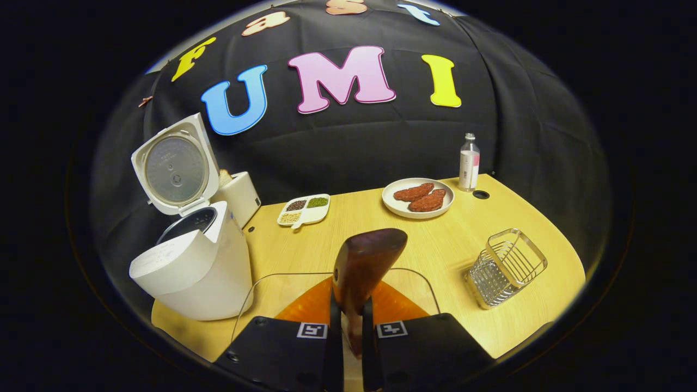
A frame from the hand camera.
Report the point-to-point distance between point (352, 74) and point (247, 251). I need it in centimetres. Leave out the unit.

69.3

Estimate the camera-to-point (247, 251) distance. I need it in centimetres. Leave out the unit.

32.6

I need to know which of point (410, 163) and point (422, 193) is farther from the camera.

point (410, 163)

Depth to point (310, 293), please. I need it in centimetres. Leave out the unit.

9.9

